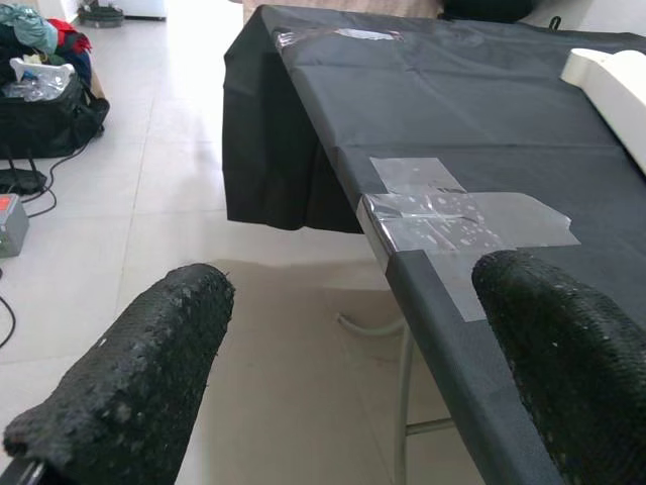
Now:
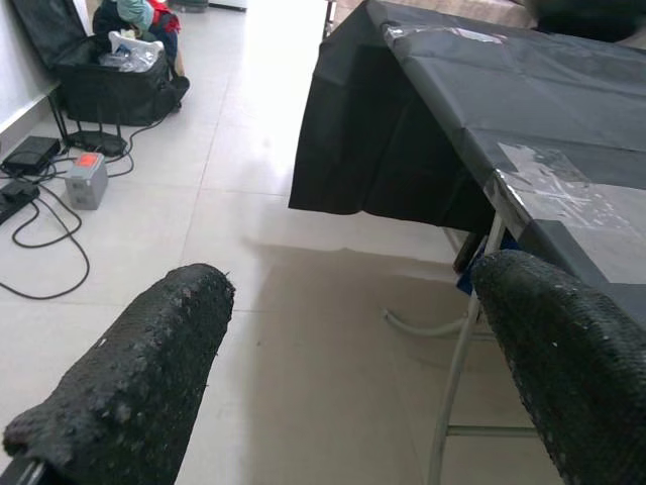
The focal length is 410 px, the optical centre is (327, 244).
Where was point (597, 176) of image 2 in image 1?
[472, 183]
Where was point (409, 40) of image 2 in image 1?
[296, 49]
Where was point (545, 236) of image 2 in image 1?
[405, 271]
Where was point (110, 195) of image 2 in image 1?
[32, 237]
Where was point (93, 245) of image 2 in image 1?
[18, 294]
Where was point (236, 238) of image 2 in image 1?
[177, 263]
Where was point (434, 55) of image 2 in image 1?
[320, 62]
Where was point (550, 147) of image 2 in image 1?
[428, 155]
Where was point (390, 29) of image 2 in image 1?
[280, 37]
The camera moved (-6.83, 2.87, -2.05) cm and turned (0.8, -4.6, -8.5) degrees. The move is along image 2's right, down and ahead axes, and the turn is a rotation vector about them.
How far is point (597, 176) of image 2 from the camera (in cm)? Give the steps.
Match in image 1: (472, 183)
Lens distortion: small
With the camera's turn undone = (472, 183) rotated by (-0.8, 4.6, 8.5) degrees = (517, 212)
Disparity in x = 517 - 597 = -80 px
Pixels from centre = 517 - 327 = 190 px
Depth = (focal length × move right - pixels from centre × move ahead) / disparity = (410 × (-6.83) - 190 × (-2.05)) / (-80) = (-2800.3 - (-389.5)) / (-80) = -2410.8 / (-80) = 30.1 cm
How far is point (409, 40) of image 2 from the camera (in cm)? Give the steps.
Match in image 1: (296, 49)
Lens distortion: small
With the camera's turn undone = (296, 49) rotated by (-0.8, 4.6, 8.5) degrees = (357, 56)
Disparity in x = 357 - 409 = -52 px
Pixels from centre = 357 - 327 = 30 px
Depth = (focal length × move right - pixels from centre × move ahead) / disparity = (410 × (-6.83) - 30 × (-2.05)) / (-52) = (-2800.3 - (-61.5)) / (-52) = -2738.8 / (-52) = 52.7 cm
